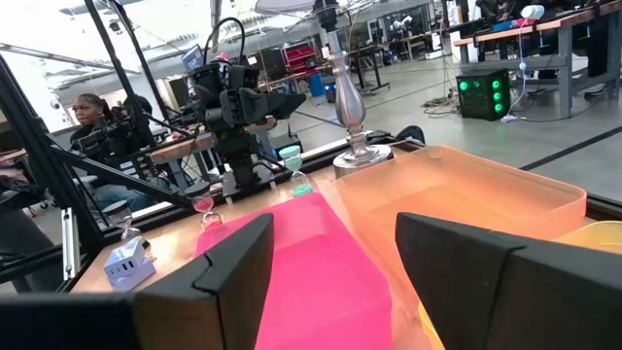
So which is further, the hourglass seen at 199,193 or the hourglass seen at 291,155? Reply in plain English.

The hourglass seen at 199,193.

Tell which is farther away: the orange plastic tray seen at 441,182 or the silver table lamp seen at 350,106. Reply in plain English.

That's the silver table lamp.

